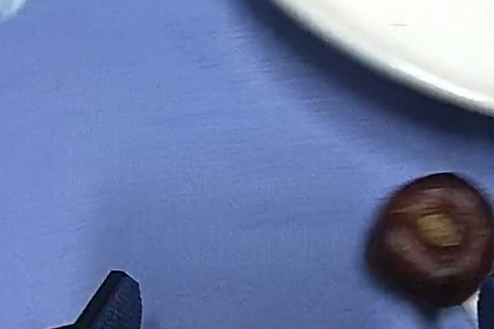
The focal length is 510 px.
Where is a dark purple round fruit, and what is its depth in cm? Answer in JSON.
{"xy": [432, 243], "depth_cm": 14.3}
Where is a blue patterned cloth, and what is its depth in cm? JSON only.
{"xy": [21, 97], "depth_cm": 18.3}
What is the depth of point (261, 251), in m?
0.160
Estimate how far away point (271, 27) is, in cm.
19.1
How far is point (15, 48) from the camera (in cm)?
19.1
